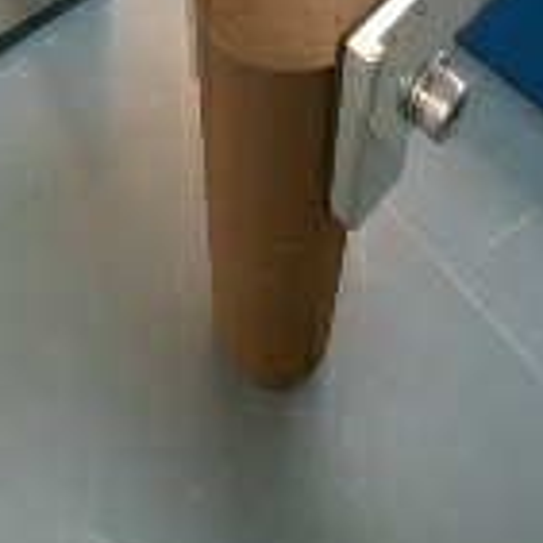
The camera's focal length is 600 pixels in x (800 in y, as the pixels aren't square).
Question: How far does the camera sit from the surface at column 498, row 240? Report lengths in metres.
Answer: I'd estimate 0.224 m.

Question: How far does the camera sit from the surface at column 213, row 310? Report lengths in metres.
Answer: I'd estimate 0.192 m.

Question: How far does the camera sit from the surface at column 390, row 306? Report lengths in metres.
Answer: I'd estimate 0.210 m.

Question: How far does the camera sit from the surface at column 452, row 317? Report lengths in metres.
Answer: I'd estimate 0.210 m.

Question: How far does the camera sit from the surface at column 521, row 410? Report lengths in metres.
Answer: I'd estimate 0.198 m.

Question: How far does the camera sit from the surface at column 406, row 121? Report lengths in metres.
Answer: I'd estimate 0.114 m.

Question: How far is the surface at column 179, row 94 from me, looking through this camera? Report lengths in metres.
Answer: Estimated at 0.244 m.

Question: how far is the surface at column 452, row 317 from the surface at column 390, row 306 in real life
Report lengths in metres.
Answer: Approximately 0.021 m.

